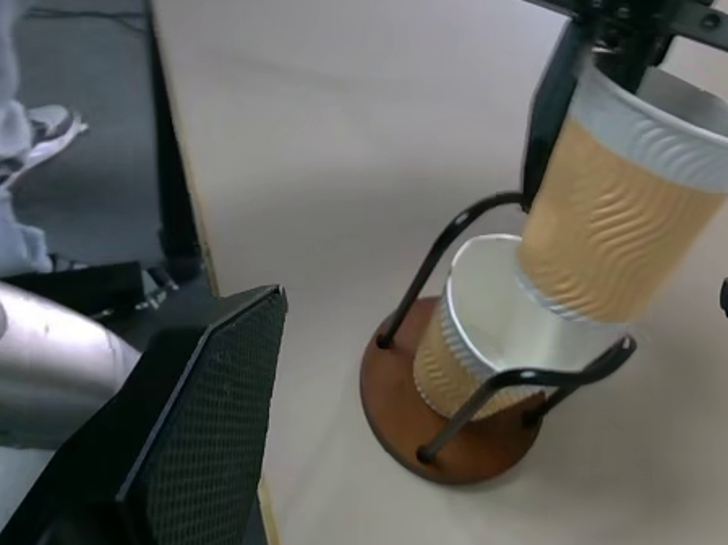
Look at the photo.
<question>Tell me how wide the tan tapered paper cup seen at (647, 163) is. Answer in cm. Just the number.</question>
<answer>5.8</answer>
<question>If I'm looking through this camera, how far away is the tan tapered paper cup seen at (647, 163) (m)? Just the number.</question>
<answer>0.208</answer>
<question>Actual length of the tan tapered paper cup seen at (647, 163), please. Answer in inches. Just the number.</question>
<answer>3.9</answer>
